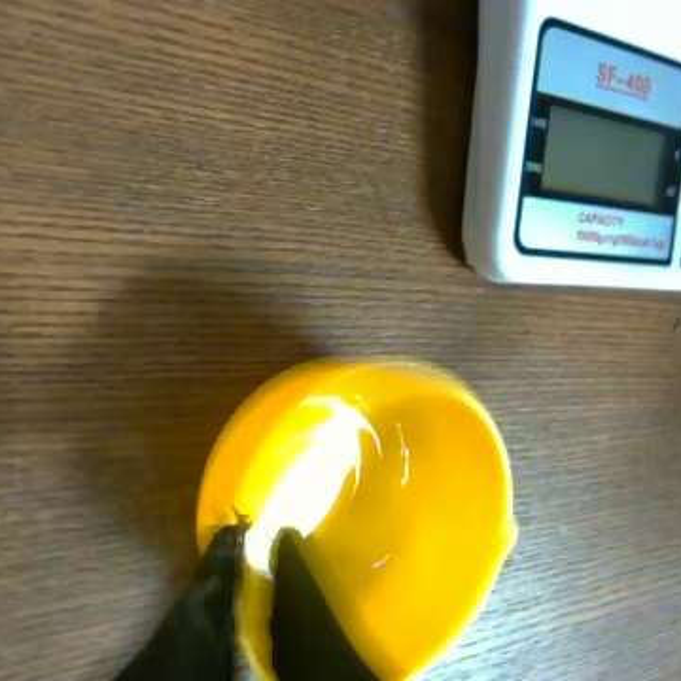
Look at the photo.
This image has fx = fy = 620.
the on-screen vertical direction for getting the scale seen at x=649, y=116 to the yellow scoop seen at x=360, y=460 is down
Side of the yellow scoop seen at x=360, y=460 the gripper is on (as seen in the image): left
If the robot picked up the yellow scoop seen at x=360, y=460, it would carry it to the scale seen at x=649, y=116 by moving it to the right in the frame.
